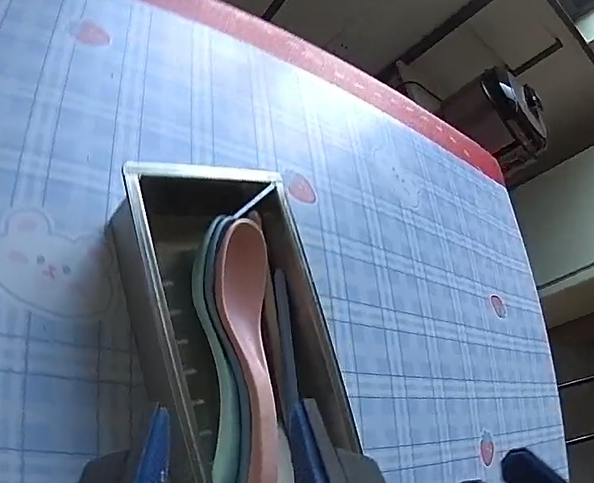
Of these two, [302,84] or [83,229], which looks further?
[302,84]

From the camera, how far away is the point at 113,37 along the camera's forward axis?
0.293m

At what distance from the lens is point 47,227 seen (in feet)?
0.700

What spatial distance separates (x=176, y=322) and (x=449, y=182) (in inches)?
14.83

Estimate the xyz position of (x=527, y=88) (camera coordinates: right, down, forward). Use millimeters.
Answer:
(641, -430, 1222)

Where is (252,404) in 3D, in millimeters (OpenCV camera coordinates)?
(-18, 69, 203)

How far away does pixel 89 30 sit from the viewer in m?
0.283

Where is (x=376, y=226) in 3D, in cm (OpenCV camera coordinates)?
(6.2, -1.2, 38.4)

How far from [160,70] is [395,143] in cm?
23.9

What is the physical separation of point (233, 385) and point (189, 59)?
0.232m

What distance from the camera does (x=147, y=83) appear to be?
294 millimetres

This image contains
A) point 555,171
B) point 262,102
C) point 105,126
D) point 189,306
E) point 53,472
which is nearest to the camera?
point 53,472

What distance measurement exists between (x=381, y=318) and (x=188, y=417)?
7.54 inches

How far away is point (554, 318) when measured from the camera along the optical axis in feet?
6.126

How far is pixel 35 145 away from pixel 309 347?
17.1 centimetres

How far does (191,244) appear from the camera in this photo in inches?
9.71

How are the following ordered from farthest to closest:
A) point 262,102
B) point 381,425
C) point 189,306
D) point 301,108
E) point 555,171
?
point 555,171, point 301,108, point 262,102, point 381,425, point 189,306

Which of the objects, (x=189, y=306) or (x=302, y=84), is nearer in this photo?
(x=189, y=306)

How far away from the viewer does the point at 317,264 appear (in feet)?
1.055

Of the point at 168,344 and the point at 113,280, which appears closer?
the point at 168,344

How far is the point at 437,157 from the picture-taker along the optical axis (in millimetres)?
513

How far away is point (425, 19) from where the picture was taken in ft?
4.198

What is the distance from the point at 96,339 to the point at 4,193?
0.273ft
